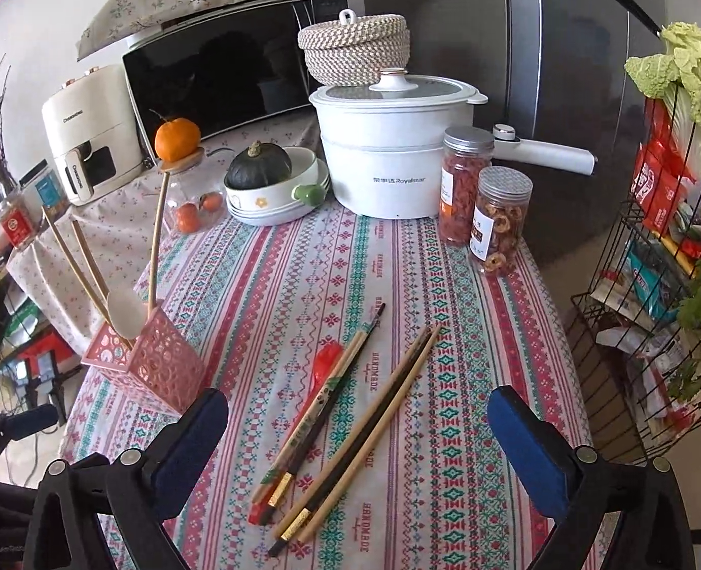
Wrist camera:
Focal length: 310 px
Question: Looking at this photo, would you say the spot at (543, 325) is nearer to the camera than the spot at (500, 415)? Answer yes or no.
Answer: No

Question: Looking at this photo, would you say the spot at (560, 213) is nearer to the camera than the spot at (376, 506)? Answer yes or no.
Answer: No

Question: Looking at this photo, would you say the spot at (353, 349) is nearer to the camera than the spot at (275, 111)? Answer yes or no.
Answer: Yes

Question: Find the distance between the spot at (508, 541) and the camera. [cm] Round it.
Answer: Approx. 15 cm

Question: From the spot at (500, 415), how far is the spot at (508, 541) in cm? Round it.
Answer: Approx. 16 cm

